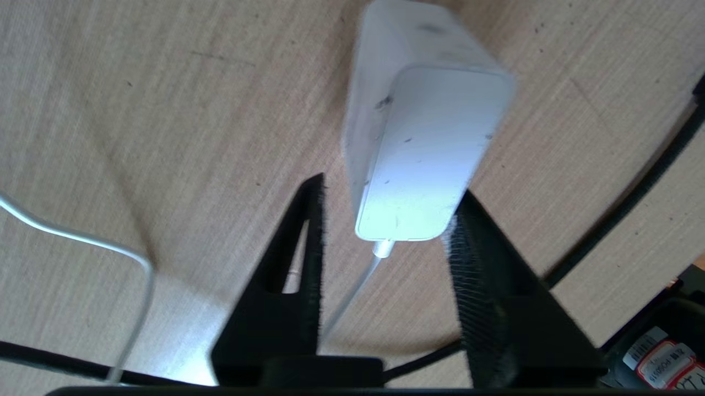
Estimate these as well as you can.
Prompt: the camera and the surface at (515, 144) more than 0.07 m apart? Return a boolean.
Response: true

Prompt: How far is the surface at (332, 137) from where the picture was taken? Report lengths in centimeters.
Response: 14.2 cm, roughly.

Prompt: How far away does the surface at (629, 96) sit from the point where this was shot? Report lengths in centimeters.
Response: Somewhere near 14.9 cm.

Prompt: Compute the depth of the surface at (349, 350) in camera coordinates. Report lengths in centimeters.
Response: Around 20.0 cm.

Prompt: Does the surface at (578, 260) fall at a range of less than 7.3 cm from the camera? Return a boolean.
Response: false

